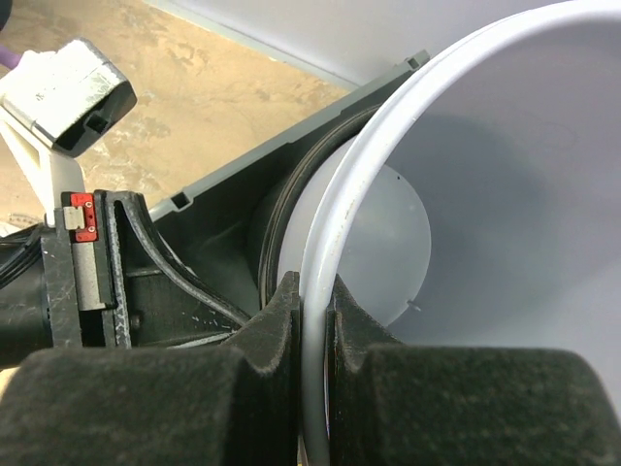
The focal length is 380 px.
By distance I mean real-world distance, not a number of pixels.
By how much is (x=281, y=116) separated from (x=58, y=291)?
47.6 centimetres

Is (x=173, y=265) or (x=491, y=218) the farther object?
(x=491, y=218)

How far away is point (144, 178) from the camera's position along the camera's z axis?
0.50 metres

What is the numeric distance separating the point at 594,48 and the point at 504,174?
7.9 centimetres

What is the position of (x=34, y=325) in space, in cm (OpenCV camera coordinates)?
(-11.7, 3.6, 15.6)

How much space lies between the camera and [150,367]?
0.03 meters

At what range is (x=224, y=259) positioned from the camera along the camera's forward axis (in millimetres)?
486

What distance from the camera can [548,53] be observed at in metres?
0.14

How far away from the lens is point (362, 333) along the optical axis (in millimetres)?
85

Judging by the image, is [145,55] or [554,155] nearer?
[554,155]

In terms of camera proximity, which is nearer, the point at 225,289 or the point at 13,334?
the point at 13,334

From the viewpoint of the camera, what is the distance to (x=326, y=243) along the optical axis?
0.345ft

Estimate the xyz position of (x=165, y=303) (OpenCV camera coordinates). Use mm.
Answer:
(-74, 32, 185)

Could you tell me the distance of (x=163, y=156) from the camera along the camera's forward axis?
0.51 metres

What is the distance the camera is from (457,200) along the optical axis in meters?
0.23

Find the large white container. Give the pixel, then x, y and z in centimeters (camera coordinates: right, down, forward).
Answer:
[505,193], at (10.5, -2.5, 21.2)

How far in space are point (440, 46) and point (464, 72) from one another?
0.50m

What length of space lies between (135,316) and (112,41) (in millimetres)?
510
